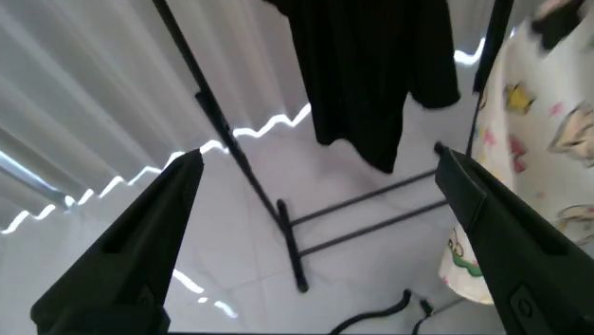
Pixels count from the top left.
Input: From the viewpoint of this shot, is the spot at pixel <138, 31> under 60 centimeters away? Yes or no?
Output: No
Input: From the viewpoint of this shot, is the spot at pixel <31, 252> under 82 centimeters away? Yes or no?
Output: No
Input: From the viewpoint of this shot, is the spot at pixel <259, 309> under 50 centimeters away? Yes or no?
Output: No
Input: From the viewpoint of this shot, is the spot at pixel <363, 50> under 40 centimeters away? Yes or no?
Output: No
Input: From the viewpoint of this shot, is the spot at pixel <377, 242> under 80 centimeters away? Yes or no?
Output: No
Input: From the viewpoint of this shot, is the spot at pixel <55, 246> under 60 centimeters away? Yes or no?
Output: No
